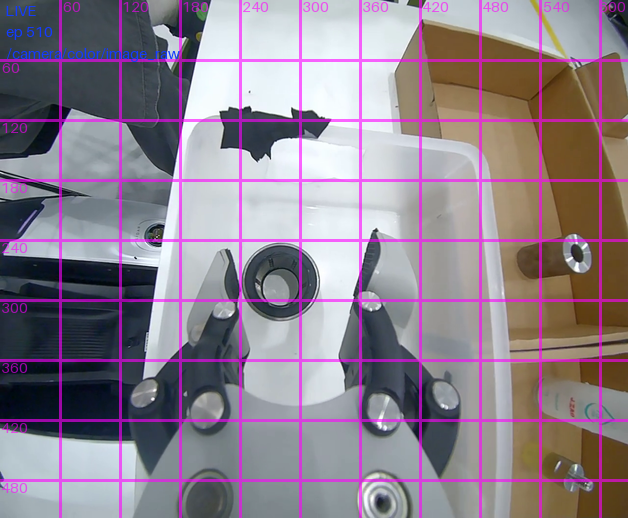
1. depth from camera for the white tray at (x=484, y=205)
The white tray at (x=484, y=205) appears at a camera distance of 0.150 m.
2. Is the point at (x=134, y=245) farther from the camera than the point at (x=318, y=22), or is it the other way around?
Looking at the point at (x=134, y=245) and the point at (x=318, y=22), the one further back is the point at (x=134, y=245).
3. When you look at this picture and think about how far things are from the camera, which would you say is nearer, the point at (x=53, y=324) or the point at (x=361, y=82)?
Measured from the camera, the closer of the point at (x=53, y=324) and the point at (x=361, y=82) is the point at (x=361, y=82).
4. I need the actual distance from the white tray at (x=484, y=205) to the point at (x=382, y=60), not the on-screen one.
Between the white tray at (x=484, y=205) and the point at (x=382, y=60), the distance is 0.264 m.
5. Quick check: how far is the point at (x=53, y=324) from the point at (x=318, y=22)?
A straight line from the point at (x=53, y=324) to the point at (x=318, y=22) would be 0.707 m long.
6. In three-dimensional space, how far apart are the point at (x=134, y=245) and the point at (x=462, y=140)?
Taking depth into account, the point at (x=134, y=245) and the point at (x=462, y=140) are 0.553 m apart.
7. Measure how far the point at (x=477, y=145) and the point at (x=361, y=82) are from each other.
The real-world distance between the point at (x=477, y=145) and the point at (x=361, y=82) is approximately 0.162 m.
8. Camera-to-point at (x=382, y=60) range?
In this image, the depth of the point at (x=382, y=60) is roughly 0.295 m.
